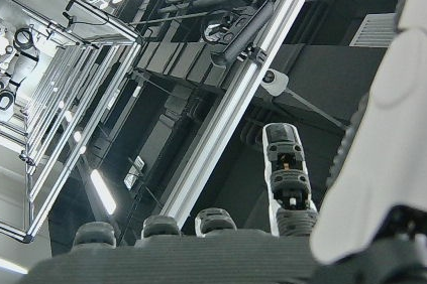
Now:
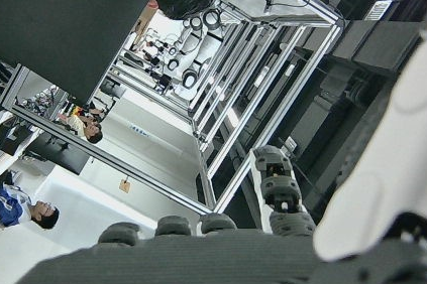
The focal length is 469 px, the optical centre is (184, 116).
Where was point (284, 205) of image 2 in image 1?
on the gripper
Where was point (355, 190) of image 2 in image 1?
on the gripper
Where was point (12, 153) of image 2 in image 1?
out of view
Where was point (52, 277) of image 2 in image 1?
on the gripper
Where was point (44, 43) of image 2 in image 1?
out of view
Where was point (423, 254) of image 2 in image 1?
on the gripper
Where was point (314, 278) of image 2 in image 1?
on the gripper
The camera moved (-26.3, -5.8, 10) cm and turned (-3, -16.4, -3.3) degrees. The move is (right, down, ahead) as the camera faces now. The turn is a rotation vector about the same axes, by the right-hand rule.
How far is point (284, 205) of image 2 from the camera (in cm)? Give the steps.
Same point in image 1: it moves with the camera, so can't triangulate
Depth ≈ 19.3 cm
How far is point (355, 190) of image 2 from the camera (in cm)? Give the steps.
Same point in image 1: it moves with the camera, so can't triangulate
Depth ≈ 9.3 cm
